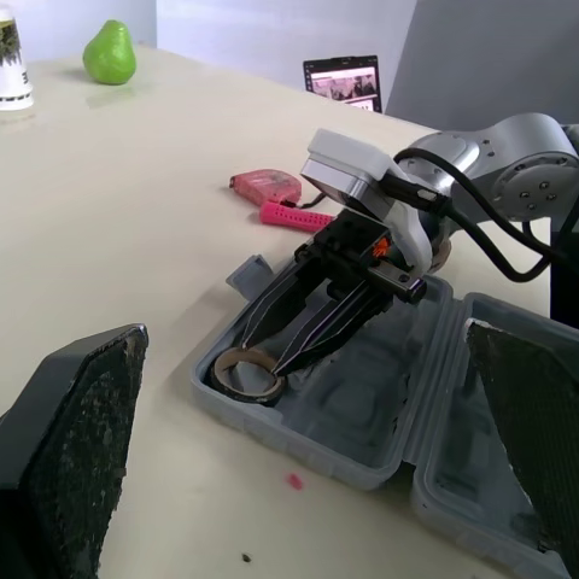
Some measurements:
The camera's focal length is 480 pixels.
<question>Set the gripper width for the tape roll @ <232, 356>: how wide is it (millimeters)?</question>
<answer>roughly 41 mm</answer>
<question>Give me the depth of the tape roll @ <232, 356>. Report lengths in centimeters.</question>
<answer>roughly 26.8 cm</answer>
